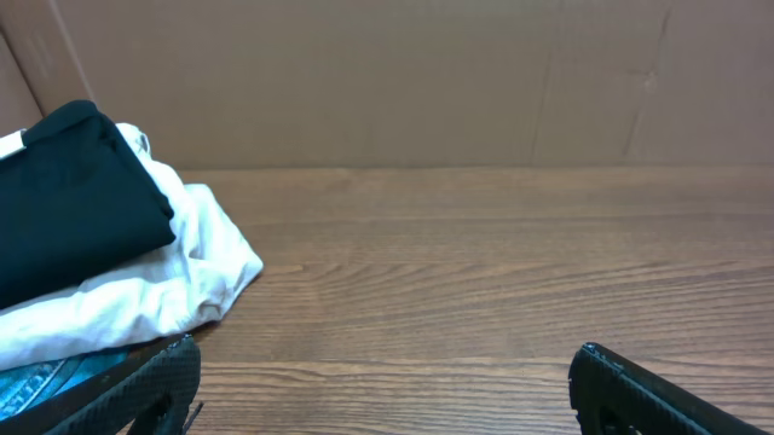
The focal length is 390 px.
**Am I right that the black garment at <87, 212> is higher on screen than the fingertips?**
Yes.

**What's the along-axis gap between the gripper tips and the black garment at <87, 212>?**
17.9 cm.

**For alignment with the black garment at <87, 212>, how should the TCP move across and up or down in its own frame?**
Left 21.4 cm; down 4.6 cm.

